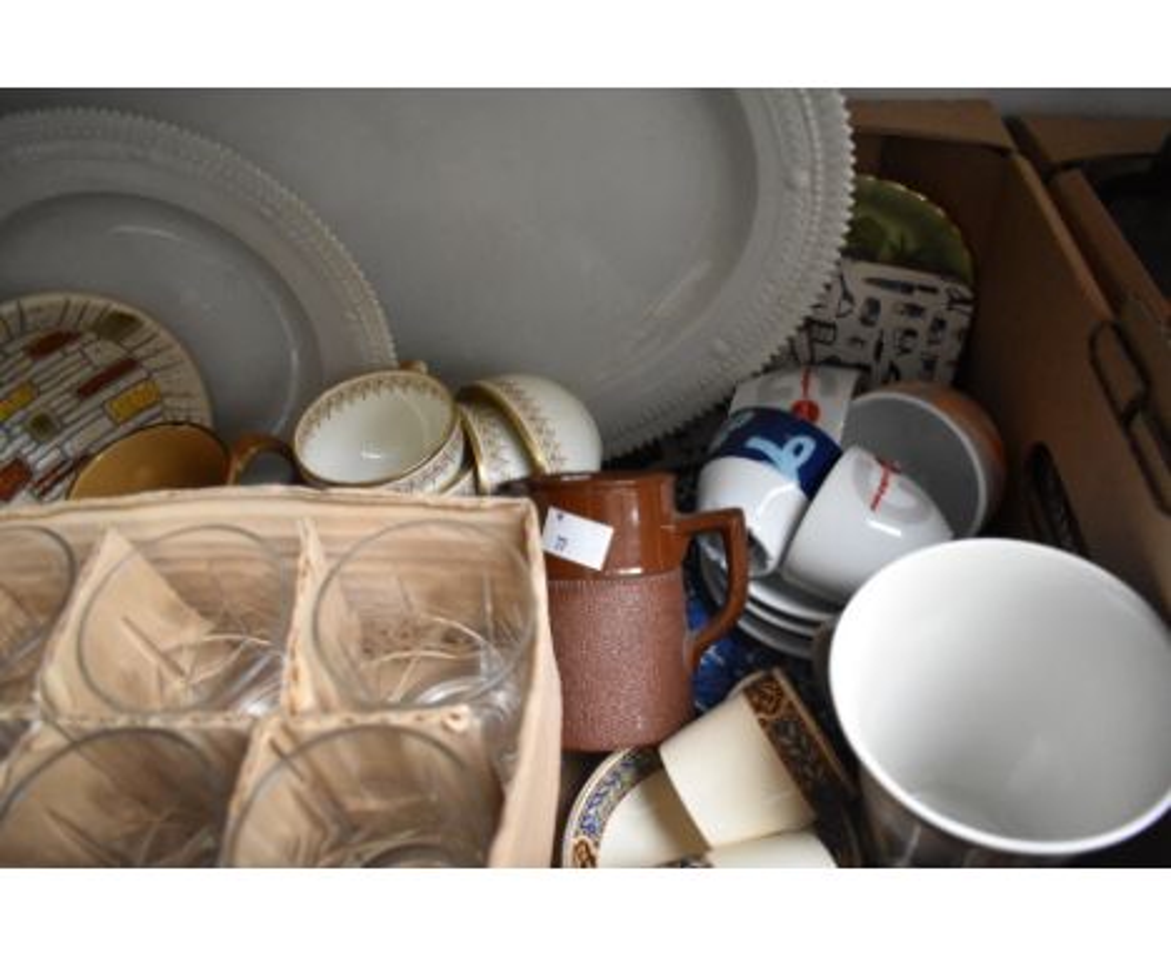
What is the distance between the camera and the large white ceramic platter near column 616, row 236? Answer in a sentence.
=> Along the camera's viewing axis, the large white ceramic platter near column 616, row 236 is 28.4in out.
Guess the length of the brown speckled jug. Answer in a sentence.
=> Lengthwise, the brown speckled jug comes in at around 4.8in.
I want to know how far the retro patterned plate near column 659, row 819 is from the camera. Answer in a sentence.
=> The scene depth at the retro patterned plate near column 659, row 819 is 25.5in.
